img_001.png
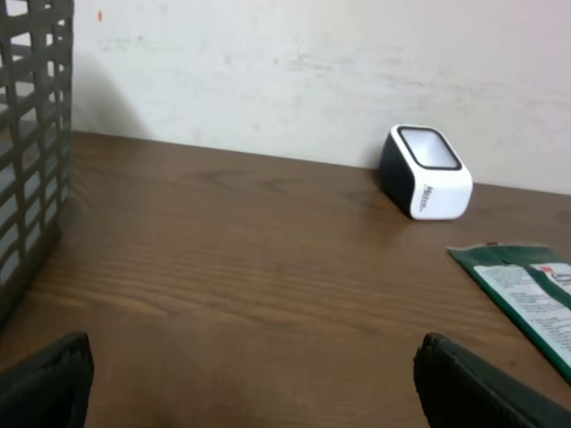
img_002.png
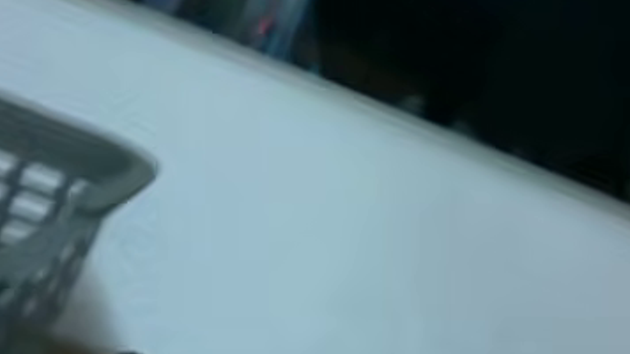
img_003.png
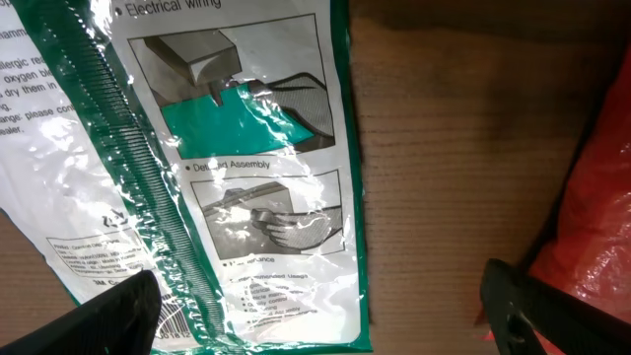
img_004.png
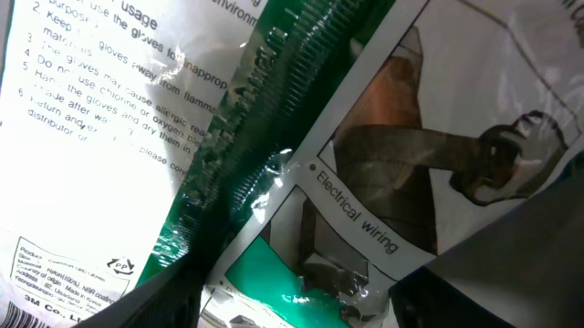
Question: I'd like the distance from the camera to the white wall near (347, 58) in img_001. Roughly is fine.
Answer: 547 mm

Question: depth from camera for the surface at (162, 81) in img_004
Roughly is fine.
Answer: 72 mm

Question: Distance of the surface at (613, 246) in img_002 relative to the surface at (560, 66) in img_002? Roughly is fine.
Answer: 226 mm

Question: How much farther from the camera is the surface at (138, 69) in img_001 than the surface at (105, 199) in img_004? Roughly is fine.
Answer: 439 mm

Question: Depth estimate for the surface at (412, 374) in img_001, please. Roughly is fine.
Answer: 308 mm

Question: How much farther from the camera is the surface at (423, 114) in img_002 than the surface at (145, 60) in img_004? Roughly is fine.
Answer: 556 mm

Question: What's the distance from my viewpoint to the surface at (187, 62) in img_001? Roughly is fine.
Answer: 529 mm

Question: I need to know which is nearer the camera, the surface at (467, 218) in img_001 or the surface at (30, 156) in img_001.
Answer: the surface at (30, 156) in img_001

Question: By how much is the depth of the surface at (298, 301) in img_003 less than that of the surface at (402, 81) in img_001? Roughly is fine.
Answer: 426 mm

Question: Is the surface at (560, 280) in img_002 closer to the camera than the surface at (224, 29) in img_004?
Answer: no

